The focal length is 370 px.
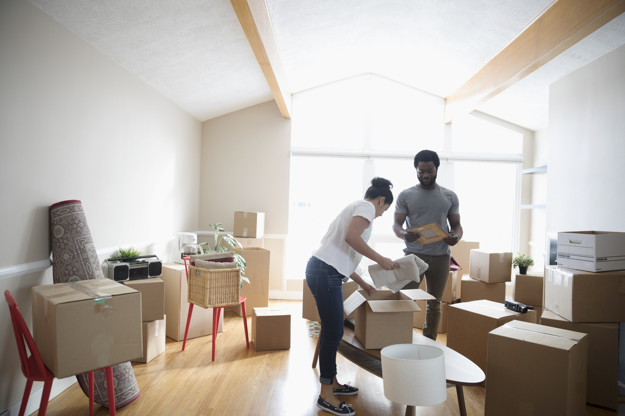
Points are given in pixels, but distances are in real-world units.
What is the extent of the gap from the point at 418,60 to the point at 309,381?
11.7 ft

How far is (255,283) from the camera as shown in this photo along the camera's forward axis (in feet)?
13.7

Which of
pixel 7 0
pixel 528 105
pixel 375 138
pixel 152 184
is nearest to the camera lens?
pixel 7 0

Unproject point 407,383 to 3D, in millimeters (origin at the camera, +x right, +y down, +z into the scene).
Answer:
(404, 747, 1565)

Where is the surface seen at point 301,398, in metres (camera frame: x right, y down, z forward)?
(-0.07, 1.21, 2.33)

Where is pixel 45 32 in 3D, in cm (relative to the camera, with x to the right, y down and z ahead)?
(-158, -104, 218)

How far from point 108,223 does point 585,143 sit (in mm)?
3996

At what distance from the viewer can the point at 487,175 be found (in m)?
5.05

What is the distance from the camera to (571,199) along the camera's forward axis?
3.34 meters

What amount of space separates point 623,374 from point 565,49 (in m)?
2.33

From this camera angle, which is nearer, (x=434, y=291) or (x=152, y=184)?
(x=434, y=291)

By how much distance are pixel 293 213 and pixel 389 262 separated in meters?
3.07

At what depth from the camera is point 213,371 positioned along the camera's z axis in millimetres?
2686

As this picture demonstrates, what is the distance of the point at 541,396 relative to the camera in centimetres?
169

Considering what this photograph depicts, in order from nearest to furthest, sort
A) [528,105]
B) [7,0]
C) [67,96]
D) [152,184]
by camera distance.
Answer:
1. [7,0]
2. [67,96]
3. [152,184]
4. [528,105]

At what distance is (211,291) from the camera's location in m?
2.81

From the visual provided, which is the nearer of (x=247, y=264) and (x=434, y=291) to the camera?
(x=434, y=291)

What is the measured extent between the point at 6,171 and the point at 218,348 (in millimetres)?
2002

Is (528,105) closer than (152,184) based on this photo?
No

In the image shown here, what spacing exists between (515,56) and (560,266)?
1.80 meters

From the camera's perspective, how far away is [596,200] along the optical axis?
2994 millimetres

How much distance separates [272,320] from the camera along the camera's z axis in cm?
312

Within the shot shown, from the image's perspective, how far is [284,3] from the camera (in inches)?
111
